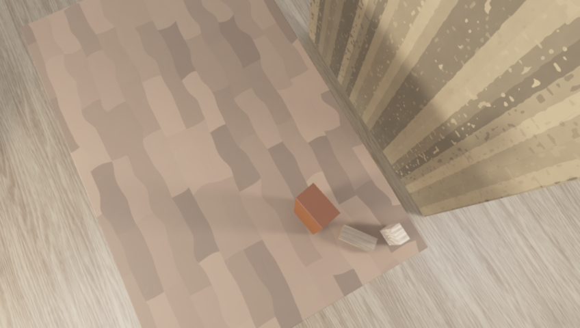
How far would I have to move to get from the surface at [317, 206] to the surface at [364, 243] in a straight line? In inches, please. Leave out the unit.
10
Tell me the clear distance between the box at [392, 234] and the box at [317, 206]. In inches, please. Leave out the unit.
5
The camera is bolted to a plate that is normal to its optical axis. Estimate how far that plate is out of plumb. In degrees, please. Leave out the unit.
76
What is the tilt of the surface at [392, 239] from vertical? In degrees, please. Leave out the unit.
1
